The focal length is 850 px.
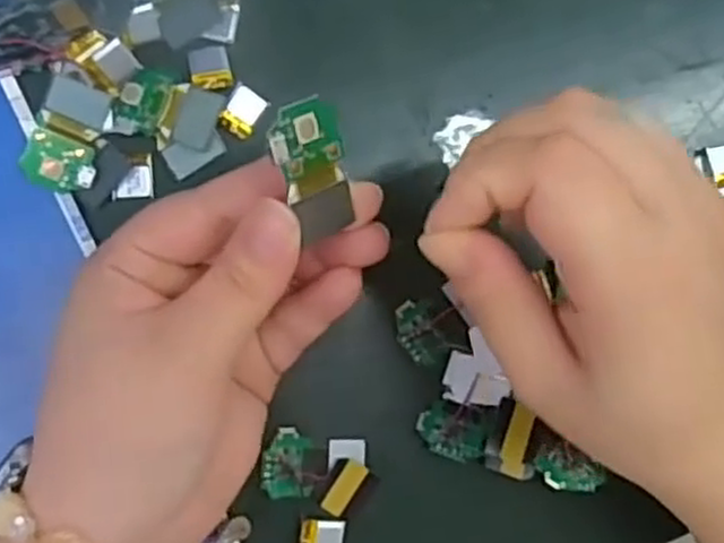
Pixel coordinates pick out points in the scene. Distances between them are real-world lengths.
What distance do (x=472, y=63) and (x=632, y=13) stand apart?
70mm

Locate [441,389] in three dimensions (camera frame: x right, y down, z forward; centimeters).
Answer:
(3.0, 4.5, 32.5)

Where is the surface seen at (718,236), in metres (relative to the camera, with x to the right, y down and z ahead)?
(0.095, -0.009, 0.227)

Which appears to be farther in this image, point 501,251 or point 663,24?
point 663,24

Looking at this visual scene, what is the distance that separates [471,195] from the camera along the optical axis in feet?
0.715

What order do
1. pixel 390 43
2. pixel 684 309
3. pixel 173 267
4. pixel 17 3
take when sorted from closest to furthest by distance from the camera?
pixel 684 309
pixel 173 267
pixel 17 3
pixel 390 43

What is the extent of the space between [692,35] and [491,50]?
0.285ft

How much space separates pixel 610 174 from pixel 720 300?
4.8 centimetres

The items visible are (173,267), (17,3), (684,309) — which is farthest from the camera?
(17,3)

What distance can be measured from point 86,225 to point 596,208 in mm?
182

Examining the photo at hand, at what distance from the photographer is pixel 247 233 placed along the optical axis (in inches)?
9.16

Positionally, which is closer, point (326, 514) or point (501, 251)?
point (501, 251)

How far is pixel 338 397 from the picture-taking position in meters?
0.321

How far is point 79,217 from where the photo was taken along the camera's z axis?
0.990 feet

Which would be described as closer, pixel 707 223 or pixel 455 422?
pixel 707 223

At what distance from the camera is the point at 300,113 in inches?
8.98

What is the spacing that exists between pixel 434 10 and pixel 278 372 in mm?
151

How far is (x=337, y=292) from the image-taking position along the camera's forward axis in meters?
0.262

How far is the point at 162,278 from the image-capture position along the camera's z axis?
0.249 meters

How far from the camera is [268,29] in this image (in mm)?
318

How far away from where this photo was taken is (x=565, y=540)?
13.41 inches

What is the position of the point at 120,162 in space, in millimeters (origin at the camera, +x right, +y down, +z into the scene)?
(-87, -39, 304)

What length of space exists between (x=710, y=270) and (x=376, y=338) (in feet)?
0.438
